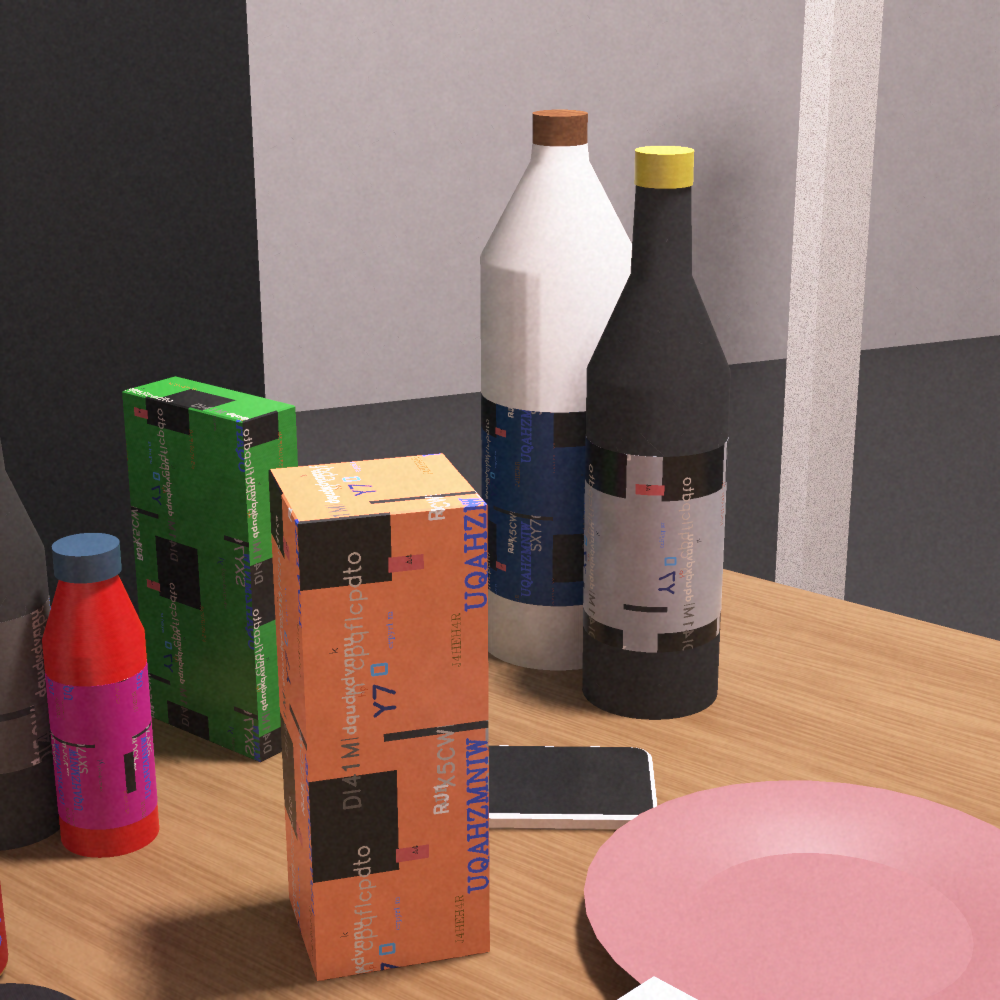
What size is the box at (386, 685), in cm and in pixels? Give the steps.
Actual span ≈ 21.2 cm
Edges: (376, 459), (400, 966)
Span in the image = √((400 − 376)² + (966 − 459)²) = 508 px
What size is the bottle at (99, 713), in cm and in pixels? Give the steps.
Actual span ≈ 15.3 cm
Edges: (84, 533), (111, 856)
Span in the image = √((111 − 84)² + (856 − 533)²) = 324 px
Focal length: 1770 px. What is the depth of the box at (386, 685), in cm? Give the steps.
Distance = focal length × actual span ÷ span in the image = 1770 × 21.2 ÷ 508 = 73.9 cm
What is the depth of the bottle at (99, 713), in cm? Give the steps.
Distance = focal length × actual span ÷ span in the image = 1770 × 15.3 ÷ 324 = 83.6 cm
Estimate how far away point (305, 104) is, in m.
3.70
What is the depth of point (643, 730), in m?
0.95
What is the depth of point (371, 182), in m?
3.81
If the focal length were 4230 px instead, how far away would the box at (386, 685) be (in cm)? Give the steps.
Distance = focal length × actual span ÷ span in the image = 4230 × 21.2 ÷ 508 = 176.5 cm
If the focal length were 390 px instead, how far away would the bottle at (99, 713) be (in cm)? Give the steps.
Distance = focal length × actual span ÷ span in the image = 390 × 15.3 ÷ 324 = 18.4 cm
